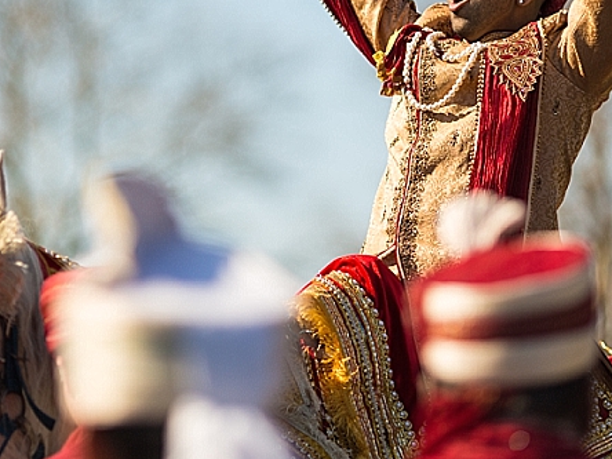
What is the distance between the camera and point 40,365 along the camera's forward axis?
8523mm

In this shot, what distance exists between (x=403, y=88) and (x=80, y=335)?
15.5 ft

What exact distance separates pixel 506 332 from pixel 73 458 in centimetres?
139

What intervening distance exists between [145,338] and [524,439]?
0.63 meters

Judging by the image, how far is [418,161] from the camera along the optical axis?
10271 mm

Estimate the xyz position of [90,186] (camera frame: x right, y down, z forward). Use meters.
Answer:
(-0.36, -0.07, 6.24)

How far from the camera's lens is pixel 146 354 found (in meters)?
5.59

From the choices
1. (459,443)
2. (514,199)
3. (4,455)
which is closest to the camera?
(459,443)

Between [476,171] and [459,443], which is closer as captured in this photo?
[459,443]

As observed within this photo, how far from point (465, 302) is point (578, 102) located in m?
4.50

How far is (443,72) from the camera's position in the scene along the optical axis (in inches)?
406

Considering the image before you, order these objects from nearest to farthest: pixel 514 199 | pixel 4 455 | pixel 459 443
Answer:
1. pixel 459 443
2. pixel 4 455
3. pixel 514 199

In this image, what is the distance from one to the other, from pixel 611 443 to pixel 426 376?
64 cm

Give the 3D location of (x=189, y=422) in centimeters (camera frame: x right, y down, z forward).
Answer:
(-17, 28, 547)

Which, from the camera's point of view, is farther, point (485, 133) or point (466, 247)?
point (485, 133)

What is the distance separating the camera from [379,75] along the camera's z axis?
10.7m

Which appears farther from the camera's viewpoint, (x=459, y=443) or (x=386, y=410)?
(x=386, y=410)

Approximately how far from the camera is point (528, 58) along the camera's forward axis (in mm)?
10129

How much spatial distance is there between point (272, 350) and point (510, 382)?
1.26 ft

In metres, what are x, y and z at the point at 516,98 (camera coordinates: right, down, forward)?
(0.56, -0.35, 10.05)

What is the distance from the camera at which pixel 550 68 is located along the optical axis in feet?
33.2

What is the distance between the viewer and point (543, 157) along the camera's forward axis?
10.2 meters

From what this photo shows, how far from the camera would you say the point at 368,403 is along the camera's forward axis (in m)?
9.12
